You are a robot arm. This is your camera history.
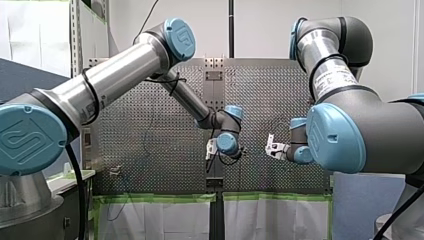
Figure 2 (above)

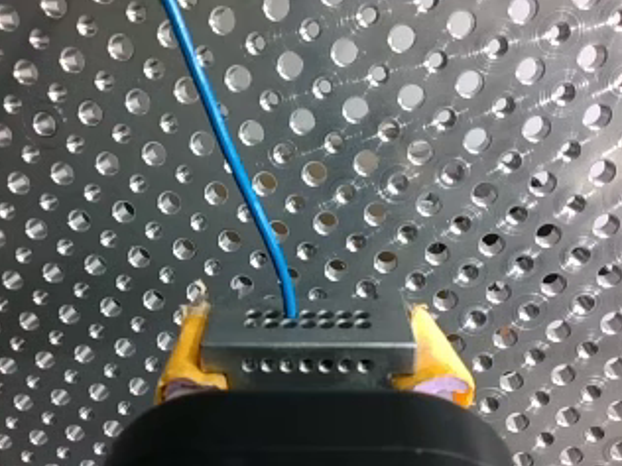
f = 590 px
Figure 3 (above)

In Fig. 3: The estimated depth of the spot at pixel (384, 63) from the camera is 211mm.
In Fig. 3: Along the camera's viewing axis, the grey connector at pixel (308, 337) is 112mm out.
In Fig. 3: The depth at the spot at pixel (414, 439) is 73mm.
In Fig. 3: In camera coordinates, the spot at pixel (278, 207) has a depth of 232mm.
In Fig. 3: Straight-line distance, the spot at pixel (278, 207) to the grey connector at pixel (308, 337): 125mm.
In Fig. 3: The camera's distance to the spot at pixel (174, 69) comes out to 220mm.
